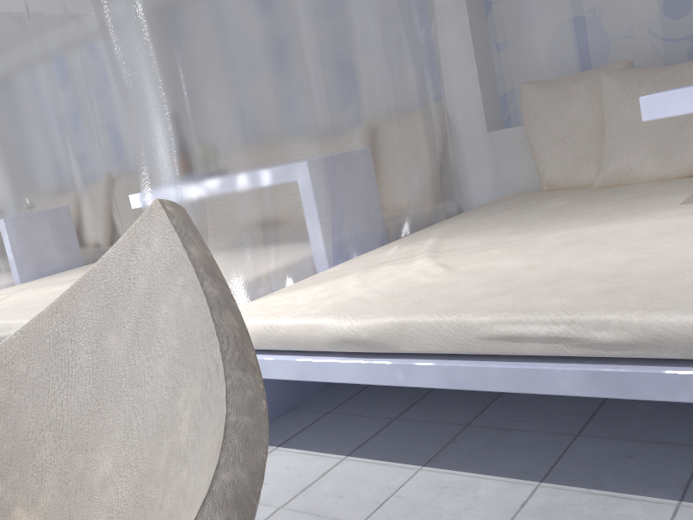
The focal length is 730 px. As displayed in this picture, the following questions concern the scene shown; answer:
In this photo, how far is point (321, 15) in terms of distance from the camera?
270 cm

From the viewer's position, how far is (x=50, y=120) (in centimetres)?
416

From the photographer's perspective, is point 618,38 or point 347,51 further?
point 618,38

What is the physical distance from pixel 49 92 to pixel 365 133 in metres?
2.31

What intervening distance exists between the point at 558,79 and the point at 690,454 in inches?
82.3

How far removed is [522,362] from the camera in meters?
1.43

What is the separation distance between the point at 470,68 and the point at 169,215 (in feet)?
8.98

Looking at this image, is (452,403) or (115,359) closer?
(115,359)

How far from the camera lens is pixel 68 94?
4286 millimetres

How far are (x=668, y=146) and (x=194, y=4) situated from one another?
1.84 meters

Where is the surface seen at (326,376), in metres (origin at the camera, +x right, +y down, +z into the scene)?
(-0.05, 0.27, 1.71)

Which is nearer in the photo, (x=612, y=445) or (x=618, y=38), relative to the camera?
(x=612, y=445)

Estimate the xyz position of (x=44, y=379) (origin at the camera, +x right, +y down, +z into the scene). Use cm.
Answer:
(-45, 18, 107)

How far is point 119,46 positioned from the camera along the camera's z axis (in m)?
1.99

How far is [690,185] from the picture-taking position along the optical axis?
8.45ft

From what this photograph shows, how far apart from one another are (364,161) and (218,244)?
837 mm

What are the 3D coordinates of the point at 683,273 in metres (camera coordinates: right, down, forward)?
(0.66, 0.03, 1.44)

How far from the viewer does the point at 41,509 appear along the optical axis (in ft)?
3.26

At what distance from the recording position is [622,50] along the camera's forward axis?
3249 millimetres

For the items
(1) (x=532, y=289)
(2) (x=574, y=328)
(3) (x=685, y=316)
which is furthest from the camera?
(1) (x=532, y=289)

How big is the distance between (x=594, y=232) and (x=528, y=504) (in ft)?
2.86

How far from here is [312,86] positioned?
2.50m

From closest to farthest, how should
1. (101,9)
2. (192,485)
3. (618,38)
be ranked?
(192,485) < (101,9) < (618,38)
